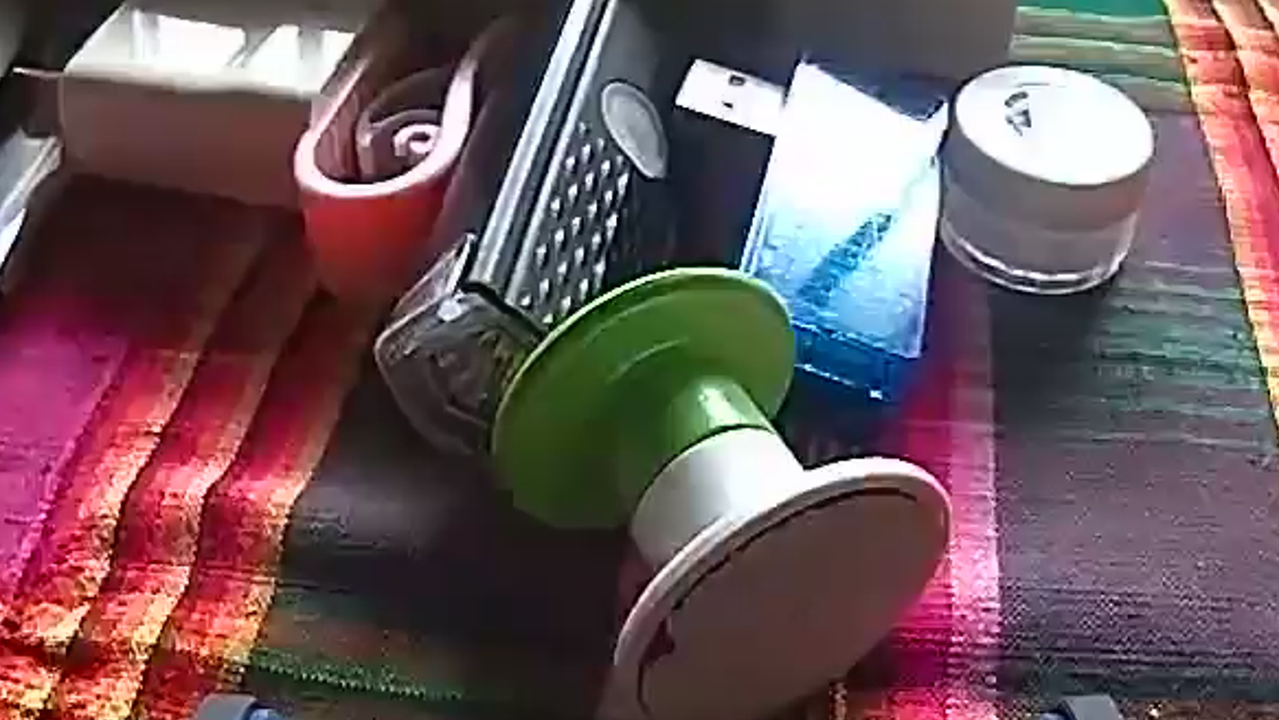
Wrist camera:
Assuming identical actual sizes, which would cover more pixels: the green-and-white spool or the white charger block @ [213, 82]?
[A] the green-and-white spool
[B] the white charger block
[A]
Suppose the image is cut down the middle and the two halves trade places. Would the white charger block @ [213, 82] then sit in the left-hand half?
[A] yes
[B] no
[B]
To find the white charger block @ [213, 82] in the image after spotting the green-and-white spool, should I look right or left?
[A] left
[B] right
[A]
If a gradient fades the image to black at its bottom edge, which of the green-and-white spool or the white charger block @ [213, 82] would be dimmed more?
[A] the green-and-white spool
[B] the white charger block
[A]
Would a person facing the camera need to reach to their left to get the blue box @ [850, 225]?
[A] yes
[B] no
[A]
